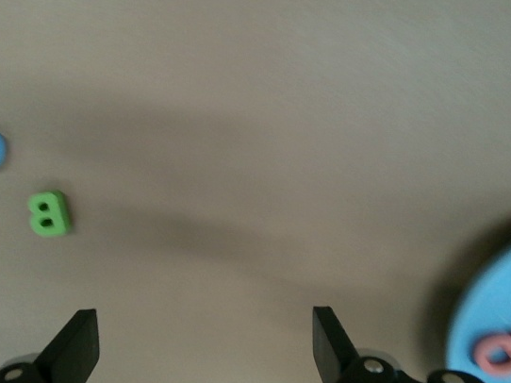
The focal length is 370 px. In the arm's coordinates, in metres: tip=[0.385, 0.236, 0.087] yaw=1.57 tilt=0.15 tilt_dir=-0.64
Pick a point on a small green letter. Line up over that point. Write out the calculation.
Small green letter: pixel (50, 221)
Going straight down, the gripper lands at: (224, 236)
Gap right in the picture ≈ -0.125 m
Gap up in the picture ≈ 0.010 m
Picture right, in the arm's axes = (cos(yaw), sin(yaw)) = (cos(1.57), sin(1.57)) = (0.001, 1.000)
Picture up, in the arm's axes = (-sin(yaw), cos(yaw)) = (-1.000, 0.001)
Move = gap right * picture right + gap up * picture up = -0.125 * (0.001, 1.000) + 0.010 * (-1.000, 0.001) = (-0.010, -0.125) m
Goal = tip + move = (0.385, 0.236) + (-0.010, -0.125) = (0.375, 0.111) m
Distance to move = sqrt((-0.010)^2 + (-0.125)^2) = 0.125 m
Lined up before the move (within 0.02 m)? 0.125 >= 0.02, so no
